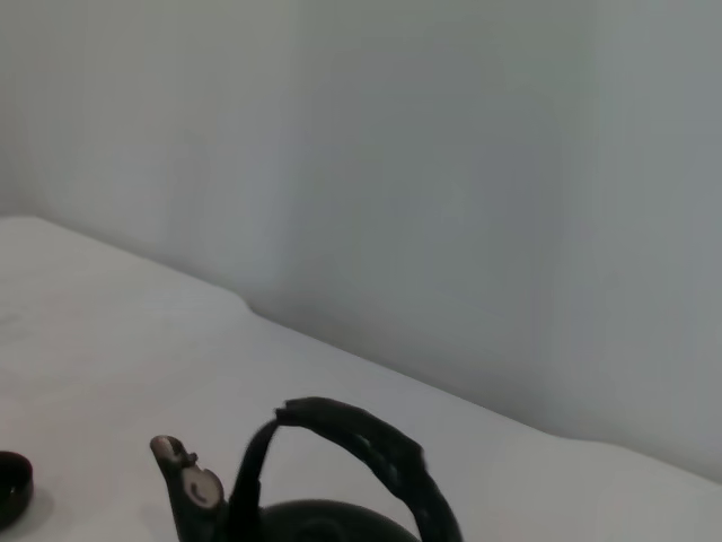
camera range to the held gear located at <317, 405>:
not visible
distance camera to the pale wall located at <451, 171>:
558 millimetres
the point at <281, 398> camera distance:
544 millimetres
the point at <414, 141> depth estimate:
569 millimetres
